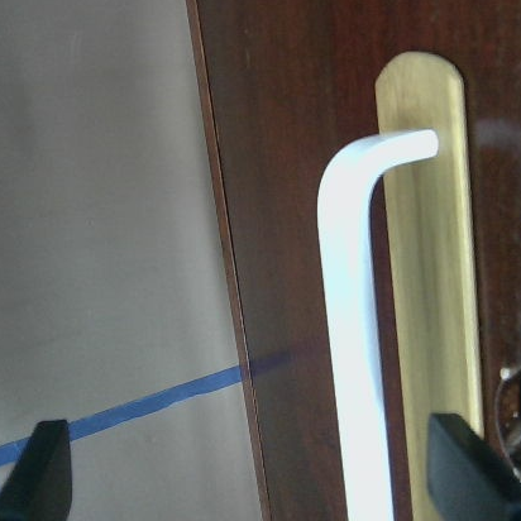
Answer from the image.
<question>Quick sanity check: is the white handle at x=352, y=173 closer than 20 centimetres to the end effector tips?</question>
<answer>yep</answer>
